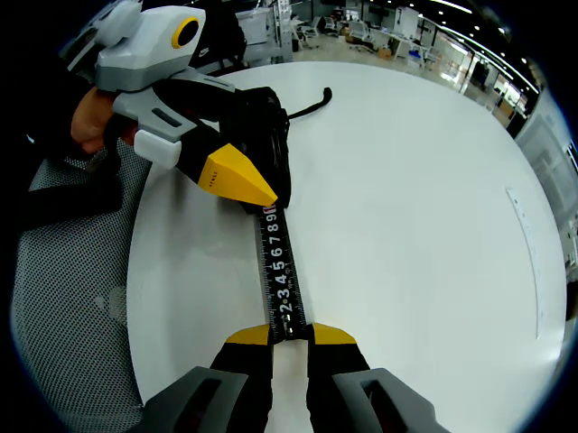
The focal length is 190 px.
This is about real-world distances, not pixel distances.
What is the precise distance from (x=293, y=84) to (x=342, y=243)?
0.320m

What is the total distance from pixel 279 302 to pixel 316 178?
0.403ft

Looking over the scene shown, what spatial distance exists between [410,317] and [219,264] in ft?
0.545

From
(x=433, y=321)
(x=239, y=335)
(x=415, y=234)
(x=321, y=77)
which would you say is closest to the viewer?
(x=239, y=335)

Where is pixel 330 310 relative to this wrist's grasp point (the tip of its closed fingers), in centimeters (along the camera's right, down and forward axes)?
(2.6, 0.0, 0.7)

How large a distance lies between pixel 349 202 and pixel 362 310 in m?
0.095

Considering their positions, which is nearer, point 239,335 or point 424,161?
point 239,335

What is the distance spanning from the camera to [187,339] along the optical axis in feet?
0.416

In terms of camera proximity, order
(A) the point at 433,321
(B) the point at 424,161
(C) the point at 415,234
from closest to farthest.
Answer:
(A) the point at 433,321 < (C) the point at 415,234 < (B) the point at 424,161

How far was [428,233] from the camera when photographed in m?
0.149

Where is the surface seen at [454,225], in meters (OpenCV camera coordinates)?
(0.174, -0.004, 0.149)

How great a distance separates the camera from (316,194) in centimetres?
17.4

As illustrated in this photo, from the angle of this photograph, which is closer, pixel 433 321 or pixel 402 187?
pixel 433 321

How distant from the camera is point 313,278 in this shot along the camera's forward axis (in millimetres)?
144

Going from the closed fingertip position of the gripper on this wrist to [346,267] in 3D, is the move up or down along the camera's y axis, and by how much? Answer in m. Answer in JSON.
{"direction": "up", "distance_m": 0.031}

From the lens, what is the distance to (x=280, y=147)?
133 millimetres

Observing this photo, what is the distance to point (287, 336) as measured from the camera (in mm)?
100

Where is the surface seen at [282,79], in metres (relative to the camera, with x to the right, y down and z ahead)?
(-0.019, -0.307, 0.305)

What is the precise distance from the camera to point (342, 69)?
12.85 inches

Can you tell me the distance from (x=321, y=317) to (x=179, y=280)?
0.127 m

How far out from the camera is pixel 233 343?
0.252ft

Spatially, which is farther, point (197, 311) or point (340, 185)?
point (340, 185)

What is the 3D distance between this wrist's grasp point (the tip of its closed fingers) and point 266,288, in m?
0.033

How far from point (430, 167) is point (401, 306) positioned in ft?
0.556

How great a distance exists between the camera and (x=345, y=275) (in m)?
0.142

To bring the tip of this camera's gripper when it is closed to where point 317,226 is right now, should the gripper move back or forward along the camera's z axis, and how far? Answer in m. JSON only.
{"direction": "forward", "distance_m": 0.035}

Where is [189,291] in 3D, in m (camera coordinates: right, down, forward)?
(-0.089, 0.055, 0.144)
